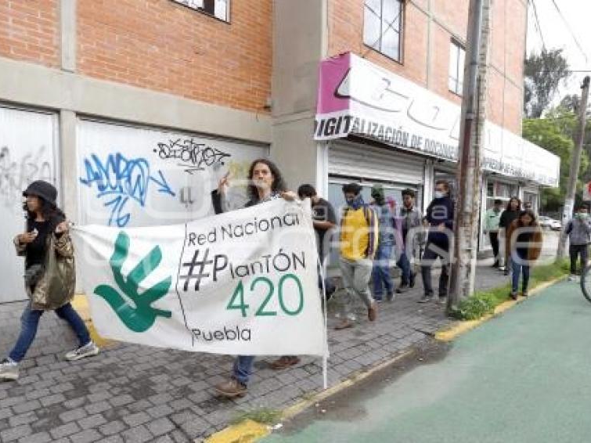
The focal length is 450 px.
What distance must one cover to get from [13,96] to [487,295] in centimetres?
666

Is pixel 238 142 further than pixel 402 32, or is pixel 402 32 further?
pixel 402 32

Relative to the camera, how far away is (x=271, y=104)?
7.78 metres

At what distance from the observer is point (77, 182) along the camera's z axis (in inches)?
216

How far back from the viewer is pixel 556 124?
40.8m

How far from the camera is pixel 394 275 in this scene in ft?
30.1

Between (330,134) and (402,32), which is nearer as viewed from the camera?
(330,134)

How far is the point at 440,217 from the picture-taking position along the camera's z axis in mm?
6940

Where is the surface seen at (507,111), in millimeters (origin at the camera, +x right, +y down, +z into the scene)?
(6918, -3585, 14559)

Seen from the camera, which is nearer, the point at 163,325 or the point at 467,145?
the point at 163,325

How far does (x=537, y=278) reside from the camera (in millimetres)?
9329

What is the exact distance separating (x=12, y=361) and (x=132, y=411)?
4.15ft

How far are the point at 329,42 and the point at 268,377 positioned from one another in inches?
218

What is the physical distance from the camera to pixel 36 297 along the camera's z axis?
382 centimetres

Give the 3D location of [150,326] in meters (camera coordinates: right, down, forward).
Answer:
(-1.17, 0.85, 3.67)

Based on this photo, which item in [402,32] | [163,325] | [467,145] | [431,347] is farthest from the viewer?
[402,32]

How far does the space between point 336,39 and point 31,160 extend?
195 inches

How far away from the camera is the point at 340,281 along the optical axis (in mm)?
7307

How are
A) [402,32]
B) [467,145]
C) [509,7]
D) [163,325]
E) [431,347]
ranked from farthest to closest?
[509,7] → [402,32] → [467,145] → [431,347] → [163,325]

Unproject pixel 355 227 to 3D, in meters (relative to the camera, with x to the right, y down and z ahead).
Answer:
(0.74, 0.07, 5.53)

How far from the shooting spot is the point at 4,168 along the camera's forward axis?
16.5 ft

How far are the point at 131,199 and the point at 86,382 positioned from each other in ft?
9.35

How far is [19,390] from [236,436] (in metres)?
1.90
